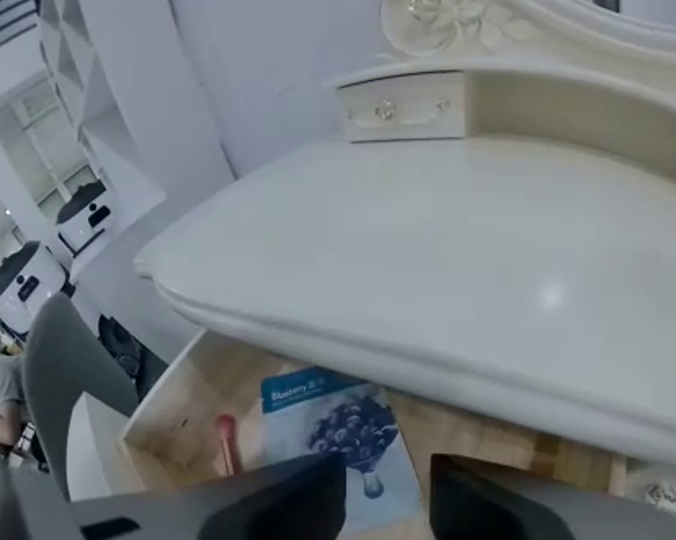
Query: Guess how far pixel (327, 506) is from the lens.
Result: 6.3 centimetres
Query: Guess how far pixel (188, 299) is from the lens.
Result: 15.0 centimetres
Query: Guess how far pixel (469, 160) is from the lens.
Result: 20.6 centimetres
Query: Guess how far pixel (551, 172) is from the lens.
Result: 16.2 centimetres
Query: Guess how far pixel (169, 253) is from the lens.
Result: 23.8 centimetres
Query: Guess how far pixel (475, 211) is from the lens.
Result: 12.9 centimetres
